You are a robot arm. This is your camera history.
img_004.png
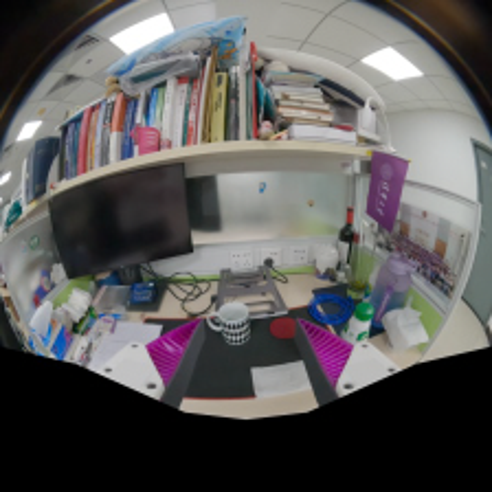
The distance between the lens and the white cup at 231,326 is 44.9 centimetres.
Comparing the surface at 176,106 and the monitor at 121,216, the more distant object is the monitor at 121,216.
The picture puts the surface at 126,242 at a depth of 57.4 centimetres.
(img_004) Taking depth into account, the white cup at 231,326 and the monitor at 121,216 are 49.2 centimetres apart.
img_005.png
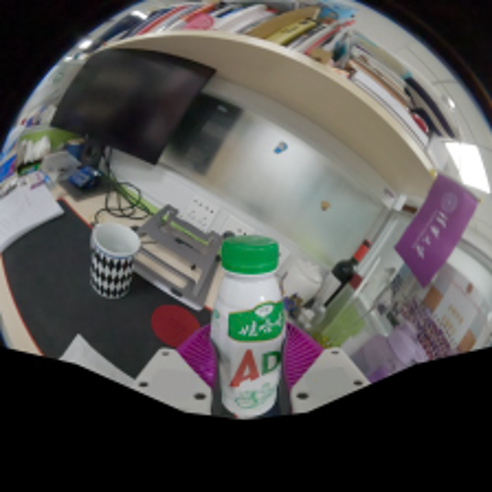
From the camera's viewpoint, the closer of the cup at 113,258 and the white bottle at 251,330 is the white bottle.
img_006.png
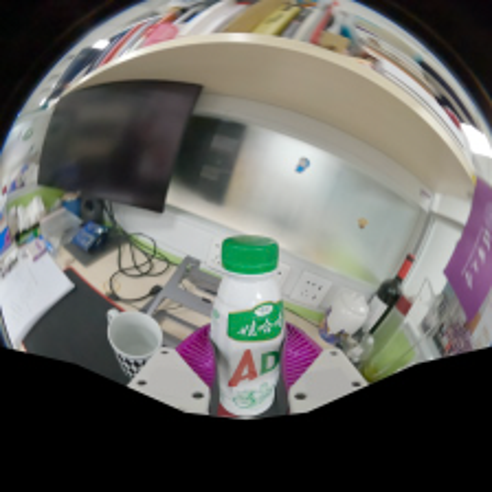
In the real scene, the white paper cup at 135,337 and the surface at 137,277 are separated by 21.4 centimetres, point to point.
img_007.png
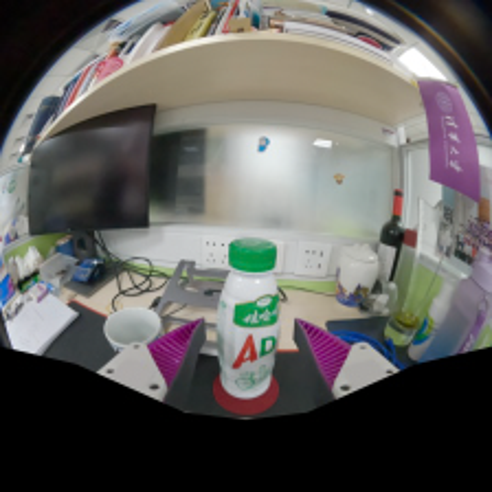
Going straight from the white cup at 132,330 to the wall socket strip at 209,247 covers 28.9 centimetres.
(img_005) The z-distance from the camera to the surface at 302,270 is 45.7 centimetres.
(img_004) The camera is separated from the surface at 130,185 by 51.7 centimetres.
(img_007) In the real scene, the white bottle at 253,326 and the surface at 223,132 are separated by 45.0 centimetres, point to point.
